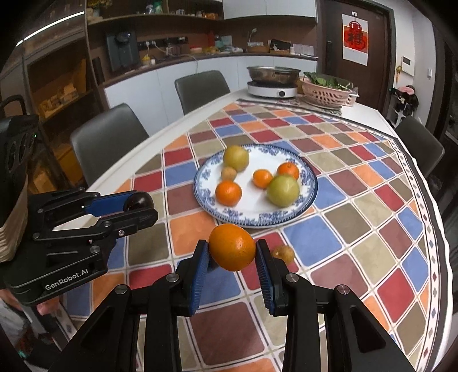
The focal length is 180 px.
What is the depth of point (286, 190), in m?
0.237
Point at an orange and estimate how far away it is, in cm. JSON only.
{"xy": [231, 245], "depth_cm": 10.7}
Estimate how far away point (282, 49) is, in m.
1.381
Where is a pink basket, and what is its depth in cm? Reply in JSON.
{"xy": [322, 96], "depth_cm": 55.7}
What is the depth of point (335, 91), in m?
0.507
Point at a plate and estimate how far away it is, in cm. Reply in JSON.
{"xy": [253, 211], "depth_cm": 26.1}
